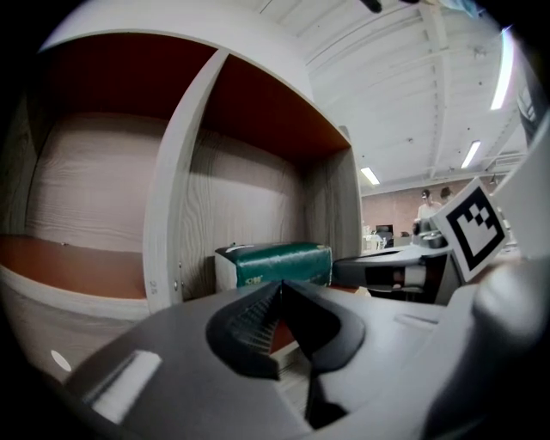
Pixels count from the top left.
The estimated depth of the spot at pixel 382,185 from the camera is 3.56 metres.
Looking through the camera, the spot at pixel 204,273 is about 0.17 metres away.
The camera sees the spot at pixel 191,254 at a depth of 0.16 metres.
Comparing the spot at pixel 371,265 and the spot at pixel 377,216, the more distant object is the spot at pixel 377,216.
